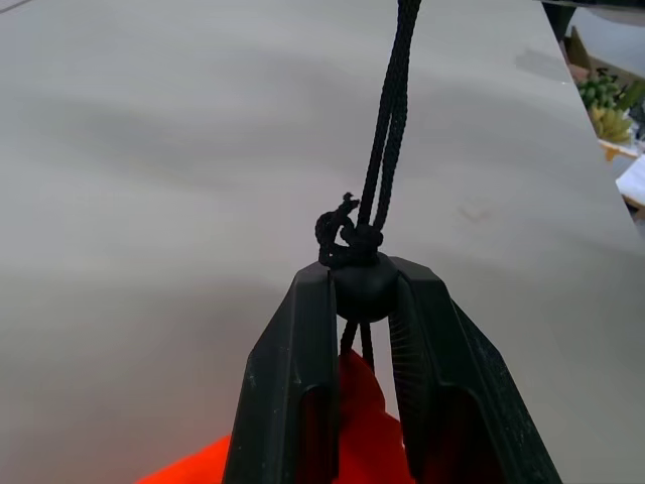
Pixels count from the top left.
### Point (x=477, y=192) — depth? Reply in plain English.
Roughly 216 millimeters from the viewpoint.

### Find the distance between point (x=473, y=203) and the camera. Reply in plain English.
Looks like 210 millimeters.

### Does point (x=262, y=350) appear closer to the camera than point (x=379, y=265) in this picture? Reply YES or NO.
YES

